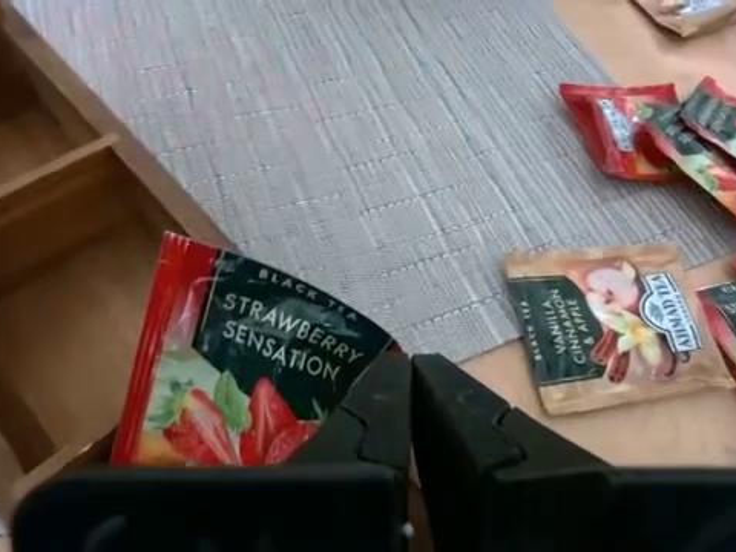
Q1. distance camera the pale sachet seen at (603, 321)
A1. It's roughly 195 mm from the lens.

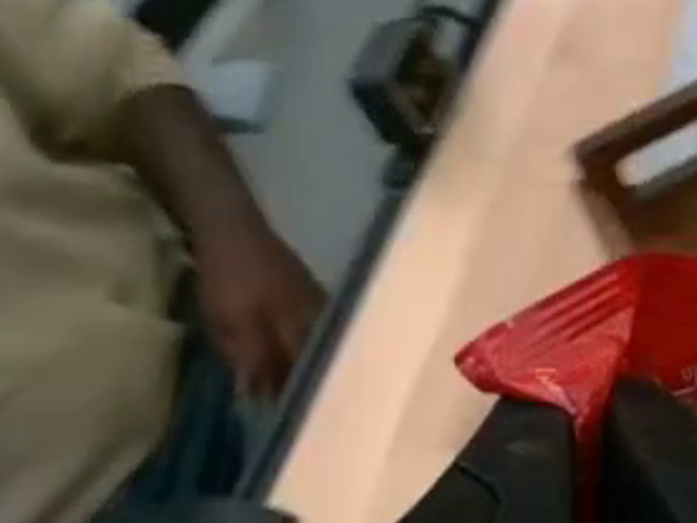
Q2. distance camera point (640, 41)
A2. It's roughly 388 mm from the lens.

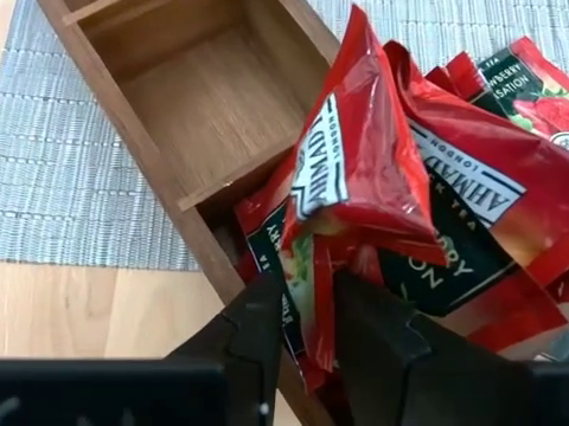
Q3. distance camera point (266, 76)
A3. It's roughly 172 mm from the lens.

